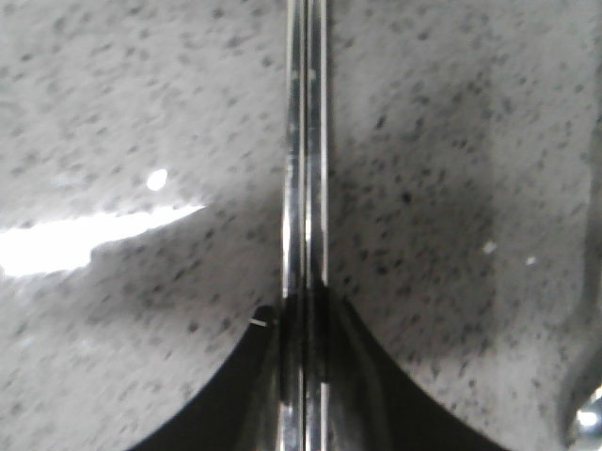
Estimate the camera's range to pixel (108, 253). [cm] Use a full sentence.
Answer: Looking through the camera, pixel (108, 253) is about 11.7 cm away.
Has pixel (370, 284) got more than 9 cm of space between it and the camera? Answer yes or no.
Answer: yes
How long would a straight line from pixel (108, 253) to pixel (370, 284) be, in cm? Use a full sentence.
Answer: The distance separating pixel (108, 253) and pixel (370, 284) is roughly 6.8 cm.
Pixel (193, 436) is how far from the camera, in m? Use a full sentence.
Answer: Along the camera's viewing axis, pixel (193, 436) is 0.065 m out.
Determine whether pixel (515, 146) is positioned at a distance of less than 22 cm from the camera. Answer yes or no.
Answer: yes
